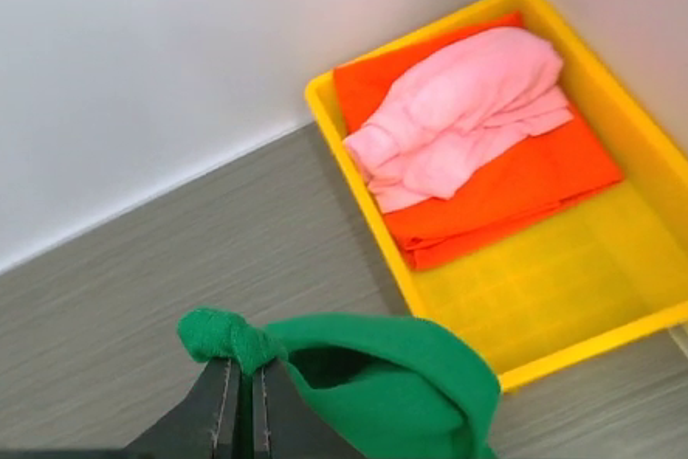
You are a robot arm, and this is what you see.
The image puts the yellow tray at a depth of 20.1 inches.
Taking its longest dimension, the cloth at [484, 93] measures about 8.4 inches.
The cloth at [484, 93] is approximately 4.5 inches in width.
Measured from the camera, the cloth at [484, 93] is 22.2 inches away.
